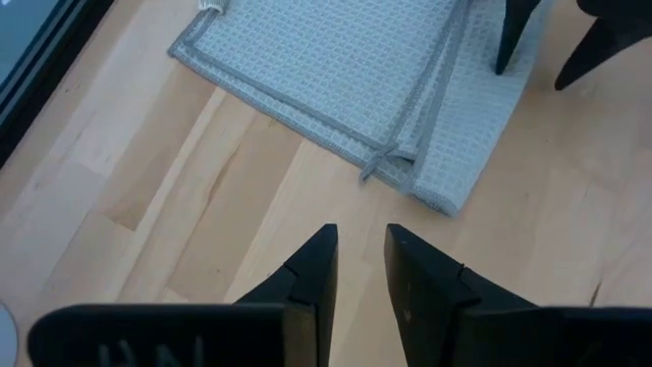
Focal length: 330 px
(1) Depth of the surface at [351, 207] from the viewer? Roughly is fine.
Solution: Around 26 centimetres.
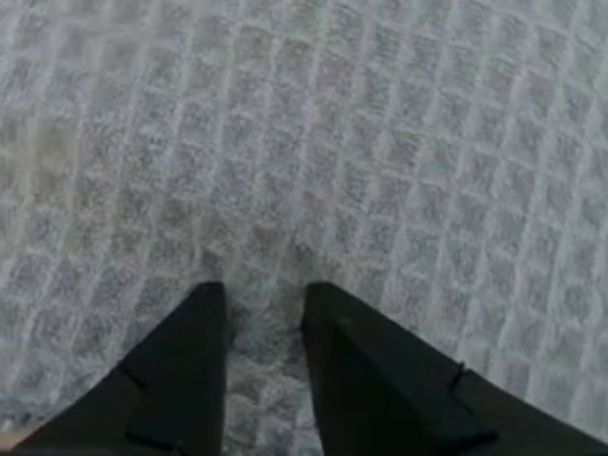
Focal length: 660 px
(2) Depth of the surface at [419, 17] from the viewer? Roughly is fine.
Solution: Around 10 centimetres.
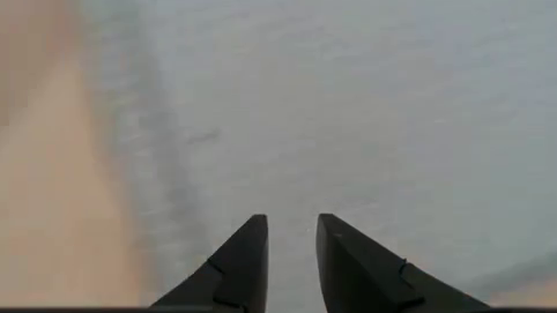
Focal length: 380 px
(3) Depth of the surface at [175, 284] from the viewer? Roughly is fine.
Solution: Around 14 centimetres.
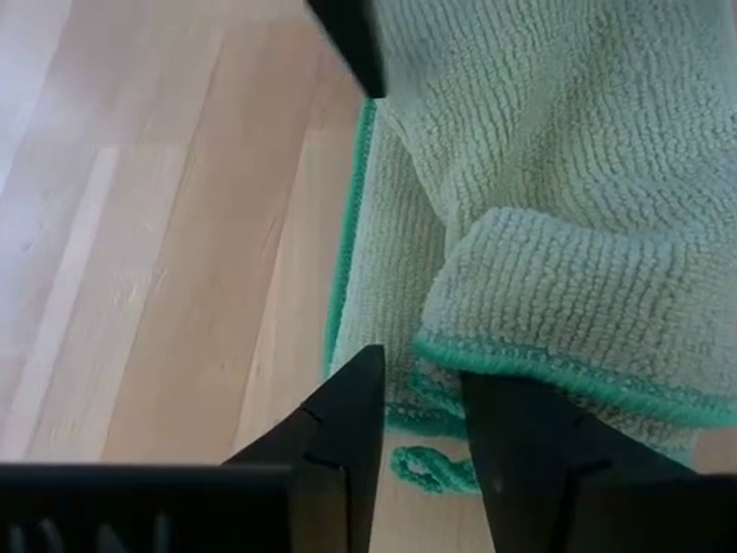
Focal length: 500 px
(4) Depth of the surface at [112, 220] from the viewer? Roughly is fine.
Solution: Around 19 centimetres.
